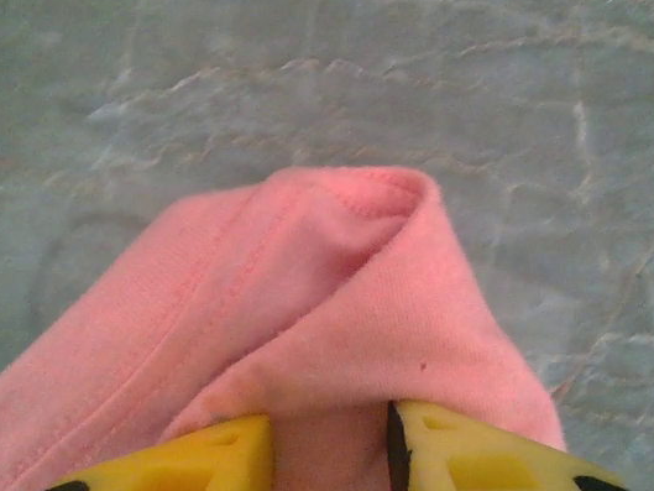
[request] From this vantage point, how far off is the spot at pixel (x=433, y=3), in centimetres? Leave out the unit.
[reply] 10.4
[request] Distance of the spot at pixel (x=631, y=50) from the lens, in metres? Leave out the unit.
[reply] 0.112
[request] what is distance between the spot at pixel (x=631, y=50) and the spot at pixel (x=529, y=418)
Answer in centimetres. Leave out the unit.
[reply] 8.6
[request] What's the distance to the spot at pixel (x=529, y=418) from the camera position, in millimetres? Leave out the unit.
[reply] 94
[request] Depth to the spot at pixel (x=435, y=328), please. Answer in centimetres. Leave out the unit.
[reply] 8.9
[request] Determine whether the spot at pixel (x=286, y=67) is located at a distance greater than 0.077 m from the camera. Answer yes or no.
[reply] yes
